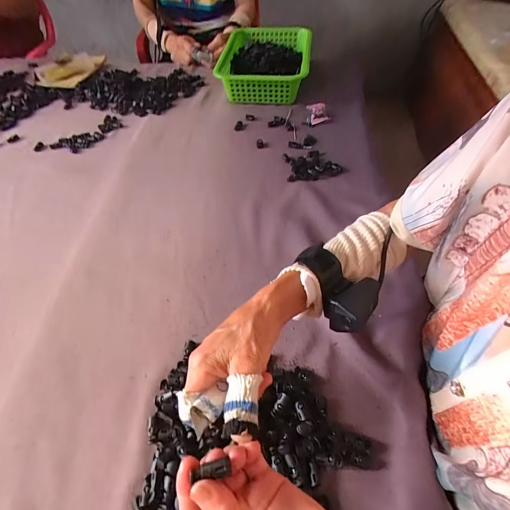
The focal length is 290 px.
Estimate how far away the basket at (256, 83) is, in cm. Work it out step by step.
Edge pixels: (212, 70), (309, 70)
Real size ≈ 25.1 cm
Size in pixels = 309 - 212 = 97 px
Distance = focal length · real size / size in pixels = 290 · 25.1 / 97 = 75.0 cm
